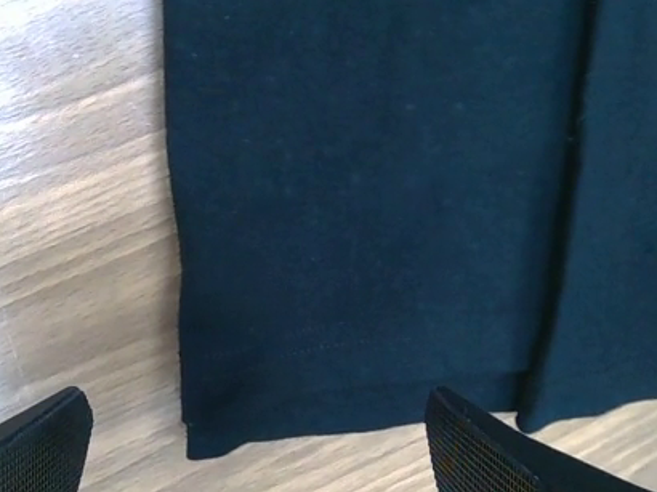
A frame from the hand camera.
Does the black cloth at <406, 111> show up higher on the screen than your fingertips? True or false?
True.

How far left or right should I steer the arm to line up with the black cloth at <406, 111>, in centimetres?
My estimate is 4.3cm right.

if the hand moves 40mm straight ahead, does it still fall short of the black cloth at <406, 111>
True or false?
true

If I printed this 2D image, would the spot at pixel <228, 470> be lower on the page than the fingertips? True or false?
True.

